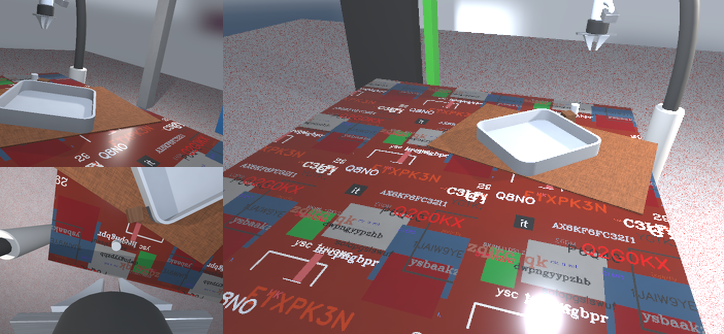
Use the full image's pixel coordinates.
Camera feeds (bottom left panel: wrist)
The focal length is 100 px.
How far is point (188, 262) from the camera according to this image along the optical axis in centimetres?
33.0

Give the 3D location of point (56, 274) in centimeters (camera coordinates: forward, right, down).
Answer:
(103.7, -56.8, 24.9)

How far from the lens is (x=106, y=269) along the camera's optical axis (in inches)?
13.27

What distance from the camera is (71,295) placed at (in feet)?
3.681

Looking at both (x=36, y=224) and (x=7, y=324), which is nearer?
(x=36, y=224)

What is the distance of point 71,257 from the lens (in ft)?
1.058

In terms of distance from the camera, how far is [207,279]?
0.351 meters

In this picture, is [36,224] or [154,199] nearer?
[154,199]

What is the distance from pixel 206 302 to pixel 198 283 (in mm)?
1232

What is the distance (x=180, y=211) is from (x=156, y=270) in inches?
7.51

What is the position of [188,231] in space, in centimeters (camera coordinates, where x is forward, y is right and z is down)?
(29.6, 22.6, -5.6)

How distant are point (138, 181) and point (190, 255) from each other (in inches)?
10.71

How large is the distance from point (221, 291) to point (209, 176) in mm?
388

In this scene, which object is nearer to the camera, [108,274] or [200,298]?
[108,274]

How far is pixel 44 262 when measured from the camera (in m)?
0.994

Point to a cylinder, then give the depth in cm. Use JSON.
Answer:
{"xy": [116, 245], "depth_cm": 27.8}

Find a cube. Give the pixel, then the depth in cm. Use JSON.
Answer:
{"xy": [134, 214], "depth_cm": 24.8}

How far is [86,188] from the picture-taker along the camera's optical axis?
263mm

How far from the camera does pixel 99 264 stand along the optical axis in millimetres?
330
